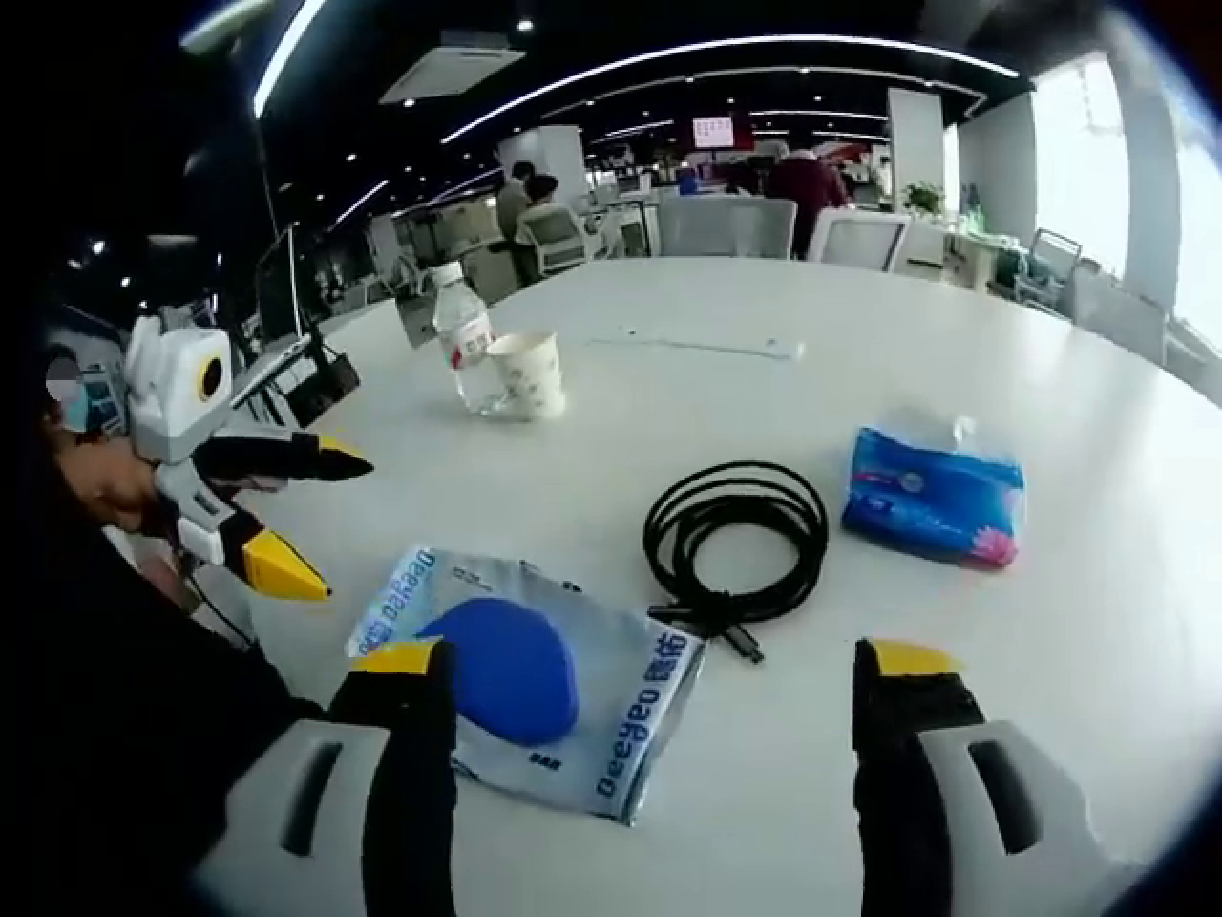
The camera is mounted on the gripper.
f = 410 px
Operator: Depth of the bag from the viewer? Round it.
Robot: approximately 19 cm
Operator: Is the cup's width under 3 cm? (yes/no)
Robot: no
Operator: Which sits further from the lens, the pack or the cup?
Robot: the cup
